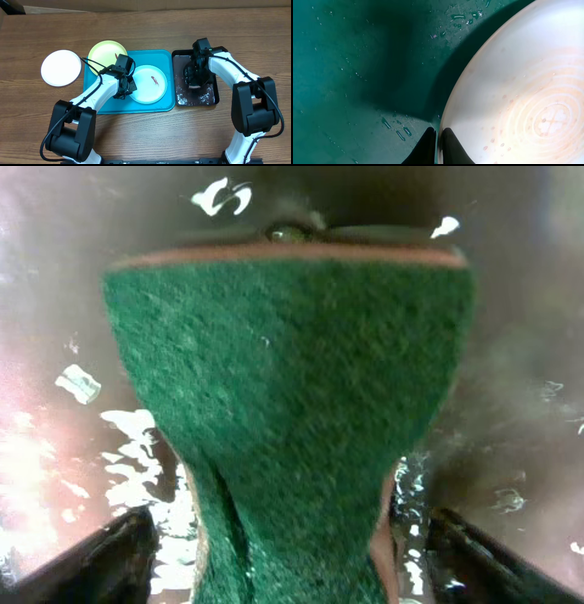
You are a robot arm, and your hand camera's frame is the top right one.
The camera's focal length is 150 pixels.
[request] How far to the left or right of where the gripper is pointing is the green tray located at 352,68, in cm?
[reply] Best guess: 5.2cm to the left.
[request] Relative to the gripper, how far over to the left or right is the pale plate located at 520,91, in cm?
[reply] Close to 5.9cm to the right.
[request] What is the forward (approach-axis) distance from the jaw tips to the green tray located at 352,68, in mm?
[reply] The green tray located at 352,68: 12mm.
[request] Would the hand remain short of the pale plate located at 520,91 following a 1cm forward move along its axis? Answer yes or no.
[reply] yes
